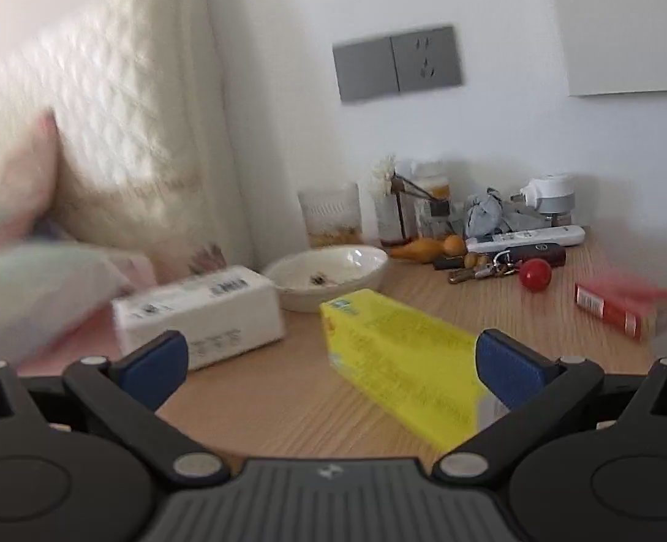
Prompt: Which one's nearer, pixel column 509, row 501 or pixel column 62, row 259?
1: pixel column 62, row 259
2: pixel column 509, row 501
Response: 2

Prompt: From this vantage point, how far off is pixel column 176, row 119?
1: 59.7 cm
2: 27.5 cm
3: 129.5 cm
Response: 1

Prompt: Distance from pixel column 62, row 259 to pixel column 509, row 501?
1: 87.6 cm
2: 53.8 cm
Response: 2

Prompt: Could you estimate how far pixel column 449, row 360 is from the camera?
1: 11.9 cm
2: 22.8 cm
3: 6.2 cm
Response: 2

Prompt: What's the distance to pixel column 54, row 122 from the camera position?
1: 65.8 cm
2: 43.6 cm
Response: 1

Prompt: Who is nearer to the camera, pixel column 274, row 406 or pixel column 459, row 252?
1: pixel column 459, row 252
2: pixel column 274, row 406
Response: 2

